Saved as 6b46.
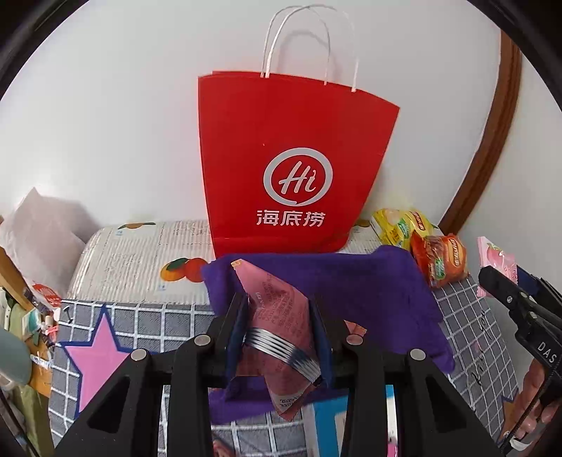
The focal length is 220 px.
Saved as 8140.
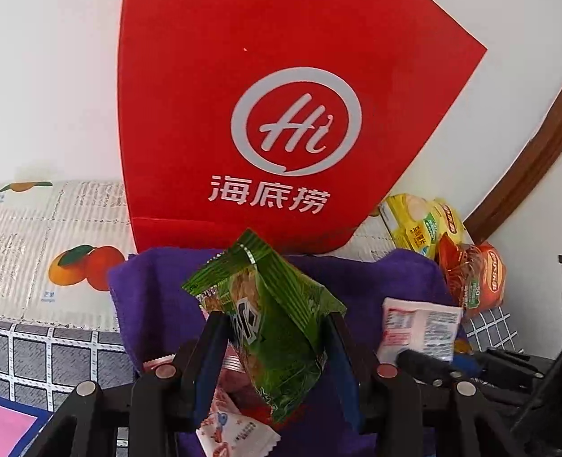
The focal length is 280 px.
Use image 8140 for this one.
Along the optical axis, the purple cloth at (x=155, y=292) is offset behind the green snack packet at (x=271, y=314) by 4.0 in.
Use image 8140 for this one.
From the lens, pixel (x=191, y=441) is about 5.9 in away.
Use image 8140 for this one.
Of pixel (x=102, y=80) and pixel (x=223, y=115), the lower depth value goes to pixel (x=223, y=115).
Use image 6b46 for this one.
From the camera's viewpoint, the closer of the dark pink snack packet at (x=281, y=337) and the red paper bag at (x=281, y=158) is the dark pink snack packet.
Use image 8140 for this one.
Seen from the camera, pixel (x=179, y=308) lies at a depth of 8.2 in.
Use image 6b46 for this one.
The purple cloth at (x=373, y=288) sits 13.0 in from the camera.
